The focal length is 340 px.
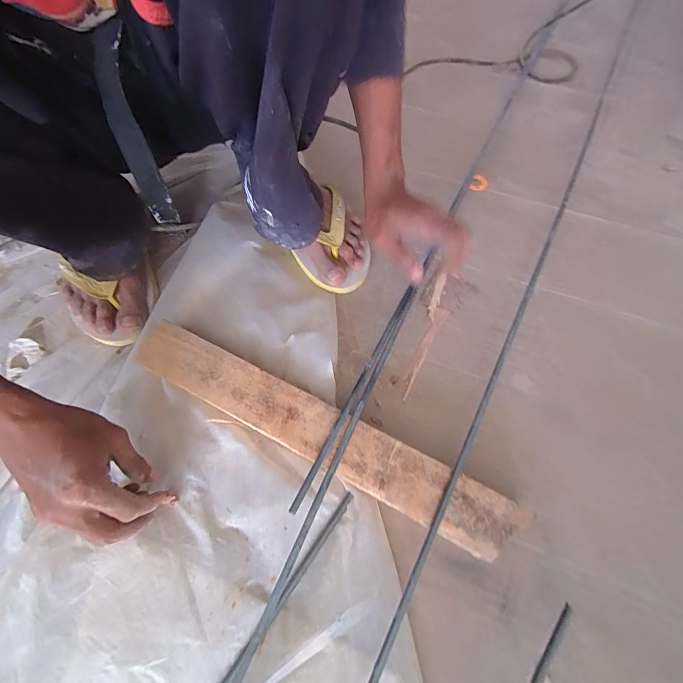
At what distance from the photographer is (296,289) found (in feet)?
1.42

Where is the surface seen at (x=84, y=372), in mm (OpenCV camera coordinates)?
(-292, 36, 391)

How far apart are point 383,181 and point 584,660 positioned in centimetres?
46.4

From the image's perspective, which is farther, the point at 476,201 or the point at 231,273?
the point at 476,201

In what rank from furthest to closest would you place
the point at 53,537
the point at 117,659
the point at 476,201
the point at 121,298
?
the point at 476,201 → the point at 121,298 → the point at 53,537 → the point at 117,659

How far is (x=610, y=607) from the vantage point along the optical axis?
0.30 meters

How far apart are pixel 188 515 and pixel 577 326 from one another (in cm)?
48.8

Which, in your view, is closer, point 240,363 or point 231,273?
point 240,363

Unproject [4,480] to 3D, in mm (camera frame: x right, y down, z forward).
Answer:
(-332, 138, 340)

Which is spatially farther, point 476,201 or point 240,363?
point 476,201

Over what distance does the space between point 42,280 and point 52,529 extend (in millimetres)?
305

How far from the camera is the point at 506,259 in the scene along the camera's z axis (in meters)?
0.47

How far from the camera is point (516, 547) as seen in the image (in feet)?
1.07

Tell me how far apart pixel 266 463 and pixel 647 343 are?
1.564 feet

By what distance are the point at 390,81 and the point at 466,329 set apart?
27.0 centimetres

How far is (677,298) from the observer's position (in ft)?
1.49

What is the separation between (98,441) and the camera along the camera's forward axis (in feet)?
0.91

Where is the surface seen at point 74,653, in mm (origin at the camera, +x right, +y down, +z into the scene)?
(-210, 245, 271)

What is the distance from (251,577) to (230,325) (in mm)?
251

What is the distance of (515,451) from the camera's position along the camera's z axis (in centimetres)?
36.3

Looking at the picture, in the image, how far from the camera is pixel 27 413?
0.26 meters

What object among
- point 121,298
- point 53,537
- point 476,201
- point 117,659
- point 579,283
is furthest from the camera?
point 476,201

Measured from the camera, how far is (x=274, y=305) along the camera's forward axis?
405 mm
